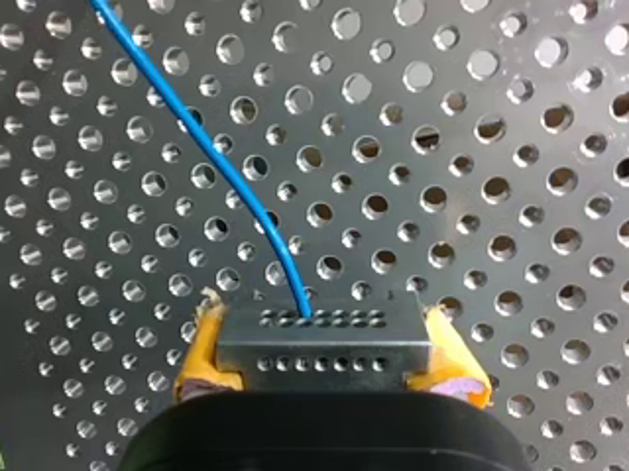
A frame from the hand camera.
Give the depth of the connector at (323, 332) relative to the camera. Round it. Reply in plain English. -> The depth is 11 cm.
Measured from the camera, is pixel (537, 93) farther than pixel (65, 191)? -> no
How far back from the lens is pixel (175, 38)? Round it. Reply in plain English. -> About 20 cm.
Estimate, in the real 3D scene, the distance from the connector at (323, 332) to pixel (175, 38). Round it. Reply in plain English. -> roughly 13 cm
Tell me how far it is between pixel (65, 191) and pixel (539, 314). Round it. Reply in plain English. -> Around 18 cm.
